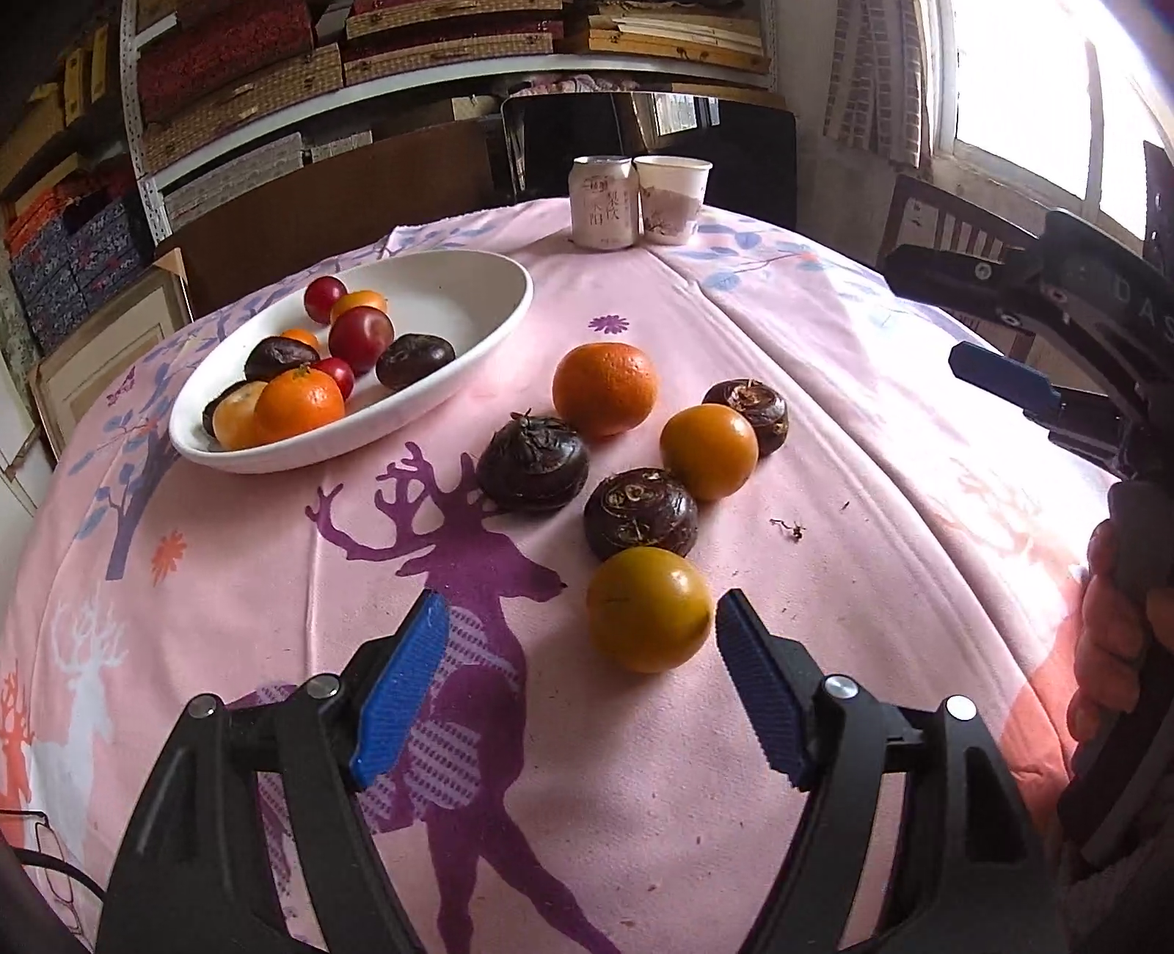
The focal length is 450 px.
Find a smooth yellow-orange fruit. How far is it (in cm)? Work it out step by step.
Pixel: (709, 452)
Edge pixels: (676, 414), (744, 483)
Span in pixels = sqrt((744 - 676)^2 + (483 - 414)^2) = 97 px
Real span ≈ 3.7 cm
Distance = focal length * real span / span in pixels = 450 * 3.7 / 97 = 17.2 cm
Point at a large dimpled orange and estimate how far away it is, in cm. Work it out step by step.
Pixel: (603, 390)
Edge pixels: (554, 409), (654, 367)
Span in pixels = sqrt((654 - 554)^2 + (409 - 367)^2) = 108 px
Real span ≈ 4.7 cm
Distance = focal length * real span / span in pixels = 450 * 4.7 / 108 = 19.6 cm
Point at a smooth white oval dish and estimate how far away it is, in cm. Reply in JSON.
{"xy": [470, 294], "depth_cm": 30.3}
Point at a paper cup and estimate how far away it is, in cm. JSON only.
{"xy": [672, 199], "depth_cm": 35.0}
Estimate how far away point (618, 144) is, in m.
1.98
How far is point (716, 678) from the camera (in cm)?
12.7
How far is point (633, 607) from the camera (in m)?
0.11
